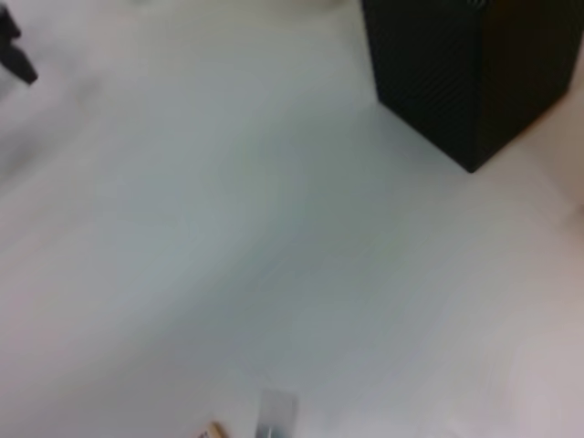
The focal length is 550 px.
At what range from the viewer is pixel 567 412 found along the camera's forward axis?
0.227 m

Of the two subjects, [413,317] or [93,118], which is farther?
[93,118]

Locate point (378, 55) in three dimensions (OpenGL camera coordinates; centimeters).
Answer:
(4.0, 8.2, -27.5)

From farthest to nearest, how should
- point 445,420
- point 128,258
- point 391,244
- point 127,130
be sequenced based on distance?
1. point 127,130
2. point 128,258
3. point 391,244
4. point 445,420

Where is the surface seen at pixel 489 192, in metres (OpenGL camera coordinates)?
(0.096, 0.014, -0.277)

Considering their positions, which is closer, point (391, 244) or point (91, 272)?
point (391, 244)

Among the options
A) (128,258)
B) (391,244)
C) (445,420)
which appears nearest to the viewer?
(445,420)

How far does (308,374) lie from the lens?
0.846ft

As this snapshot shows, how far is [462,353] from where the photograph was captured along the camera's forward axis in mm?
246

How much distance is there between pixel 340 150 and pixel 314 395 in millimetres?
134

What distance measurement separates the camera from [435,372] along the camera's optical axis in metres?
0.245

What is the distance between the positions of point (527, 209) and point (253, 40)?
8.06 inches

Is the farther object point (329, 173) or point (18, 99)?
point (18, 99)

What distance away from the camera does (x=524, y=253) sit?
0.259 metres

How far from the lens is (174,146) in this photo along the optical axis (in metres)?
0.341

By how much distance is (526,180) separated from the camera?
0.275 metres

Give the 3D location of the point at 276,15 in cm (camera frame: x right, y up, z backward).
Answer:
(-1.4, 13.6, -37.0)

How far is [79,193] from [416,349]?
221mm

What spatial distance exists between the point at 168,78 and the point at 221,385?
0.207 metres

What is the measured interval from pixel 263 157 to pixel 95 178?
4.26 inches

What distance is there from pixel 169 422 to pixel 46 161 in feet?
0.637

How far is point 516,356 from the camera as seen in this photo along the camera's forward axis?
24.0 cm

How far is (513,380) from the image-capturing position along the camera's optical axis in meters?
0.236
